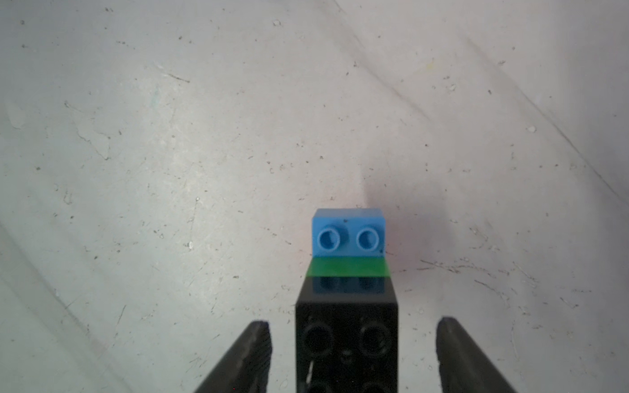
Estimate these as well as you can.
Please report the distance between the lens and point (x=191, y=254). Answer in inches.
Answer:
It's roughly 8.0 in from the lens.
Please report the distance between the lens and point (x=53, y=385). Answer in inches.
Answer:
It's roughly 8.9 in from the lens.
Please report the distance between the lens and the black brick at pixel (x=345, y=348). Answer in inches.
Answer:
It's roughly 3.8 in from the lens.
